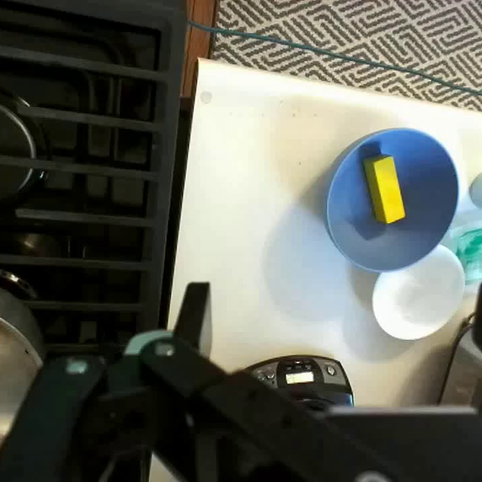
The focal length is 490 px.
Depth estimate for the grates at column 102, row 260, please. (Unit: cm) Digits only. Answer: 52.7
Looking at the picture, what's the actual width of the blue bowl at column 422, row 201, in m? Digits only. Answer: 0.144
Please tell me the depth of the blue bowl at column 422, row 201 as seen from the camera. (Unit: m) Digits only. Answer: 0.574
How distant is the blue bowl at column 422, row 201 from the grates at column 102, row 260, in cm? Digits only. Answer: 37.0
